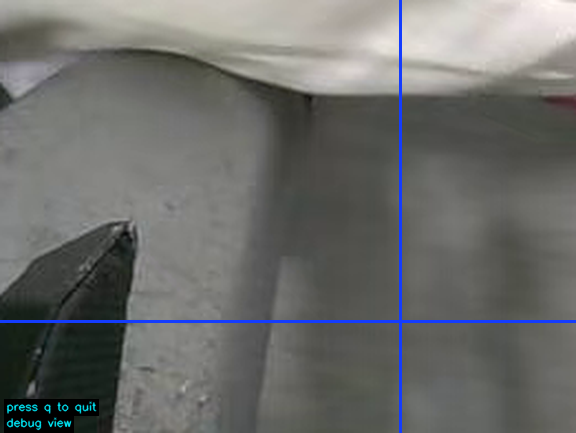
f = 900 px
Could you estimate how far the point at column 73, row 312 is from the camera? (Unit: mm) 90 mm
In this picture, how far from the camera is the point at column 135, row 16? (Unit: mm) 199 mm
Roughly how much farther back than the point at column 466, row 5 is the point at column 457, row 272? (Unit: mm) 464 mm
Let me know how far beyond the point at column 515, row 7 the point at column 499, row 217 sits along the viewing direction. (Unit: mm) 451 mm
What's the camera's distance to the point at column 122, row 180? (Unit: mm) 191 mm
